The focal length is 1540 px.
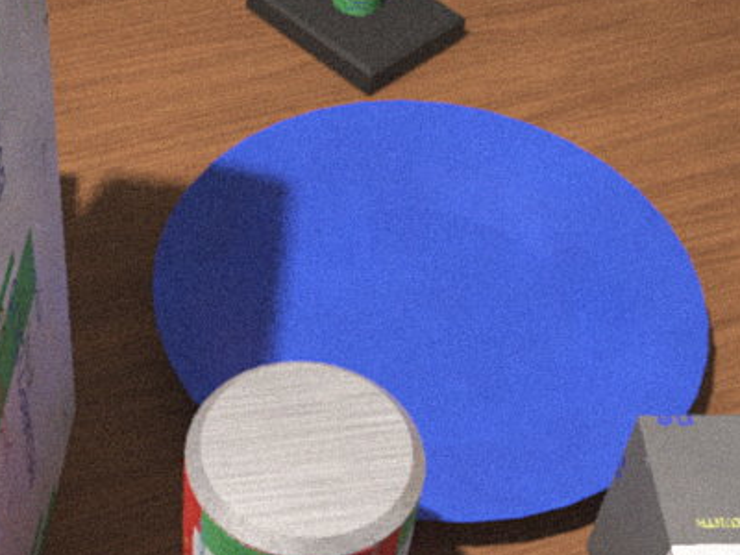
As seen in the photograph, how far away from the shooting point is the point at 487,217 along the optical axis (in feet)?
2.127

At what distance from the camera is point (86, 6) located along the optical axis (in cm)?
72.2

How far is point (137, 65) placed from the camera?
0.698 m

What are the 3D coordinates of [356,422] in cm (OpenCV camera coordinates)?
(-0.4, 4.0, 42.4)

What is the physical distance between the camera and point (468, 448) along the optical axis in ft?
1.861

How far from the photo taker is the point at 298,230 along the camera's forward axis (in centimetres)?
63.1

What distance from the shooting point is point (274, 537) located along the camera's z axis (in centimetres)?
39.8

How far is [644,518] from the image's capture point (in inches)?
19.11

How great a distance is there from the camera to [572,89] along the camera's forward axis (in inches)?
28.19
